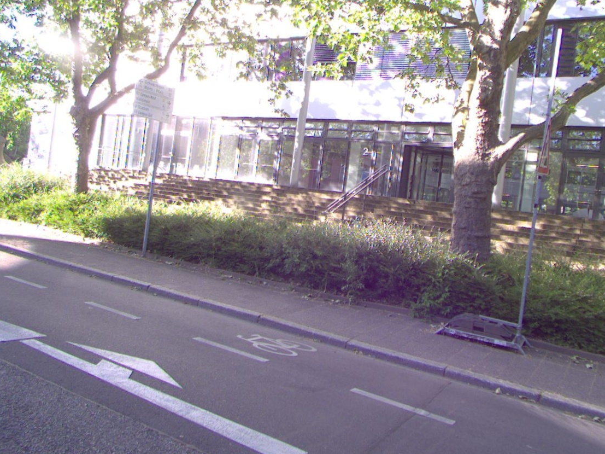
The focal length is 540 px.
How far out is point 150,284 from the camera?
878 cm

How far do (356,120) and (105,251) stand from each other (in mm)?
14352

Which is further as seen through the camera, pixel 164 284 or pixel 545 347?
pixel 164 284

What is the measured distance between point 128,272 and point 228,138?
63.6 feet

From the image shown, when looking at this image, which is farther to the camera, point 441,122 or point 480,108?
point 441,122

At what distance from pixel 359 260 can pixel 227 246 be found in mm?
3050

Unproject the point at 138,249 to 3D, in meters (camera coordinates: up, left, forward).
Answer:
(-0.48, 3.59, 11.86)

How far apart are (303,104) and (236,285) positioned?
39.6 ft

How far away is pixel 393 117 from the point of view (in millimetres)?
22488

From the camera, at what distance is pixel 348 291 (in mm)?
9242

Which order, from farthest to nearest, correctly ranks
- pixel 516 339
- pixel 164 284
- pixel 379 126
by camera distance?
pixel 379 126, pixel 164 284, pixel 516 339

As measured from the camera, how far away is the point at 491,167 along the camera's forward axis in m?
8.53

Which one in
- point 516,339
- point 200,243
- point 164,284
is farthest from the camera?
point 200,243

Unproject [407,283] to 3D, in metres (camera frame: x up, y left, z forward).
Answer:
(-0.87, -1.70, 8.70)

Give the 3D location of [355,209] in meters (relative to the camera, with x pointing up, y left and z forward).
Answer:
(0.54, -1.76, 17.69)

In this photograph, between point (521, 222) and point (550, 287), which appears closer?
point (550, 287)

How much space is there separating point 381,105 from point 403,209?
23.5 ft

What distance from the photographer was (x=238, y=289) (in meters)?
9.17

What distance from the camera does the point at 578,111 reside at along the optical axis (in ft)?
27.9

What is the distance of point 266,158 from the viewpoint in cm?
3078

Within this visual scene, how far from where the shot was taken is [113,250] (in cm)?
1187

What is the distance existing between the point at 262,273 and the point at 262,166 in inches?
820

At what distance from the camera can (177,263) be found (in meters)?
11.0
